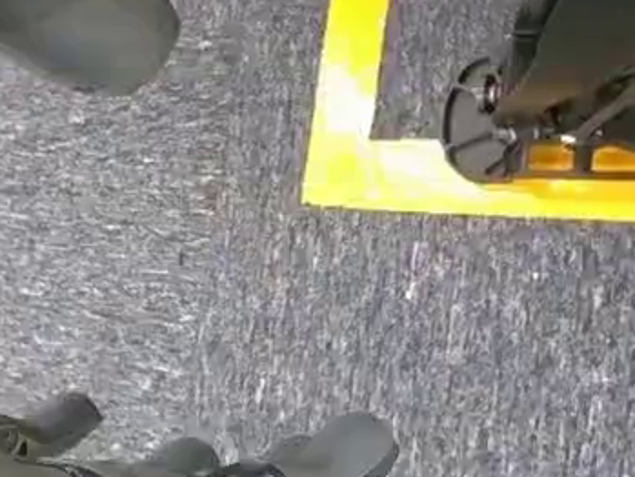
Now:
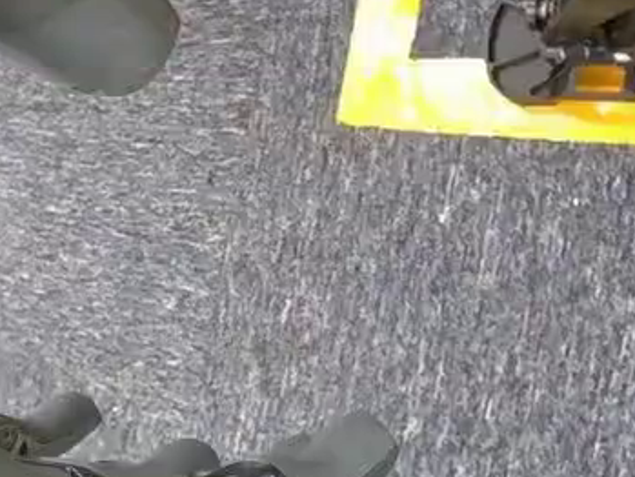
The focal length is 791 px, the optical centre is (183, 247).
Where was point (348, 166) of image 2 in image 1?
[315, 245]
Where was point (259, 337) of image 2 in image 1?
[235, 417]
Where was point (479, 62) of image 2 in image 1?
[436, 143]
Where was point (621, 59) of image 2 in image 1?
[567, 140]
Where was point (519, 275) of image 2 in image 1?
[486, 349]
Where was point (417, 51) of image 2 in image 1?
[376, 133]
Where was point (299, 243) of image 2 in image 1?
[270, 322]
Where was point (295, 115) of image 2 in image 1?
[262, 196]
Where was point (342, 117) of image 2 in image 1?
[307, 197]
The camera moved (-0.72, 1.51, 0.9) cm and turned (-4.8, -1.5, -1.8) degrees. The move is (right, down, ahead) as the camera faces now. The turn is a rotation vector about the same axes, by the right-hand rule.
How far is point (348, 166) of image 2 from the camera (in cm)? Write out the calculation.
In image 1: (315, 245)
Lens distortion: small
Without the rotation = (315, 245) rotated by (4.8, 1.5, 1.8) degrees = (338, 183)
Shift in y = 183 - 166 = 17 px
Pixels from centre = 183 - 247 = -64 px
Depth = (focal length × move down - pixels from centre × move ahead) / shift = (791 × 1.51 - (-64) × 0.9) / 17 = (1194.41 - (-57.6)) / 17 = 1252.01 / 17 = 73.6 cm
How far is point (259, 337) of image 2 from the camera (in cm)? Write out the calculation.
In image 1: (235, 417)
Lens distortion: small
Without the rotation = (235, 417) rotated by (4.8, 1.5, 1.8) degrees = (251, 351)
Shift in y = 351 - 337 = 14 px
Pixels from centre = 351 - 247 = 104 px
Depth = (focal length × move down - pixels from centre × move ahead) / shift = (791 × 1.51 - 104 × 0.9) / 14 = (1194.41 - 93.6) / 14 = 1100.81 / 14 = 78.6 cm
